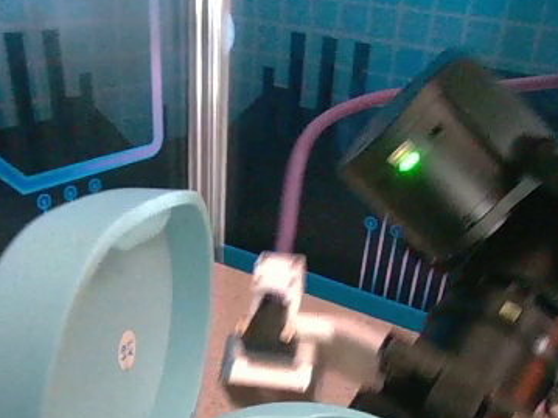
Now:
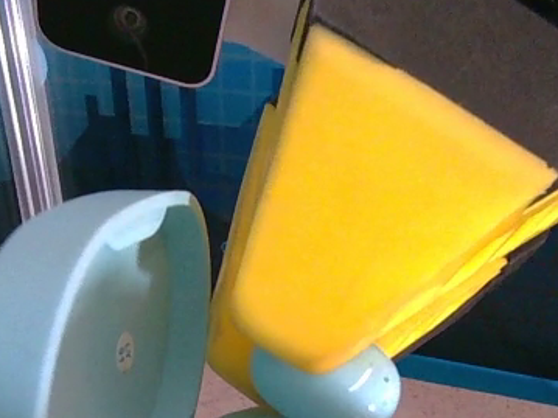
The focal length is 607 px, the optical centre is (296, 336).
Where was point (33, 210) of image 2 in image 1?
[199, 164]
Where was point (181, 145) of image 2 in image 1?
[344, 122]
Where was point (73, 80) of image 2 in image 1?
[255, 50]
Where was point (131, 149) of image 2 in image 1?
[297, 121]
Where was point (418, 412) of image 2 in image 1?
hidden
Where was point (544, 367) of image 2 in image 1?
out of view
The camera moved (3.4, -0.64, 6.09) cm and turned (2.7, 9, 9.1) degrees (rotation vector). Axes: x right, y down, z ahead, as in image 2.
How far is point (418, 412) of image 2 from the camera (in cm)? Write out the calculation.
Same point in image 1: hidden, so can't triangulate
Estimated depth ≈ 59.8 cm
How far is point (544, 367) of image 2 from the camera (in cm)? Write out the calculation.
Same point in image 1: out of view, so can't triangulate
Estimated depth ≈ 66.7 cm
